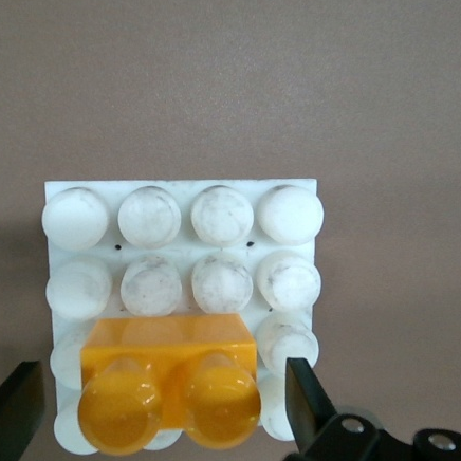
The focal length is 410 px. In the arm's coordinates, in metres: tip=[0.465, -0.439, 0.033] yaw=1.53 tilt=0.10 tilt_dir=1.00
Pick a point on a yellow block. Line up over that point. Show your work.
Yellow block: pixel (169, 376)
Going straight down, the gripper lands at: (166, 367)
Offset right in the image ~ 0.001 m
Offset up in the image ~ 0.004 m
Image right, in the arm's axes = (cos(yaw), sin(yaw)) = (cos(1.53), sin(1.53)) = (0.041, 0.999)
Image up, in the arm's axes = (-sin(yaw), cos(yaw)) = (-0.999, 0.041)
Move = offset right * image right + offset up * image up = 0.001 * (0.041, 0.999) + 0.004 * (-0.999, 0.041) = (-0.004, 0.001) m
Target = tip + move = (0.465, -0.439) + (-0.004, 0.001) = (0.461, -0.438) m
Distance to move = sqrt((-0.004)**2 + 0.001**2) = 0.004 m
Lined up to begin with (within 0.02 m)? 0.004 < 0.02, so yes
